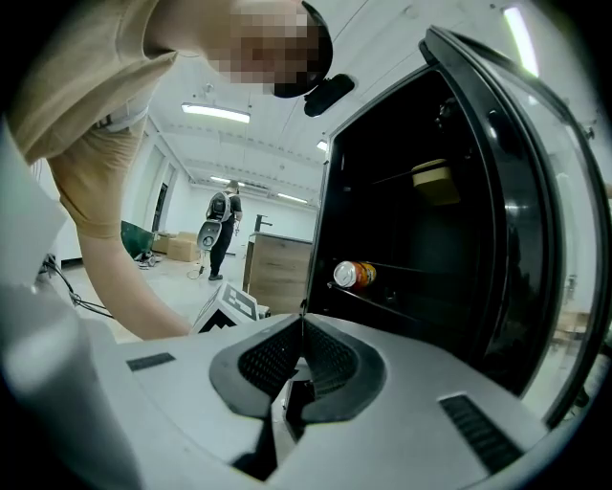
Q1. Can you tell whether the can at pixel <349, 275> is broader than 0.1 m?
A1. No.

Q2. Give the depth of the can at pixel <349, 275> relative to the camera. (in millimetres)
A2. ~299 mm.

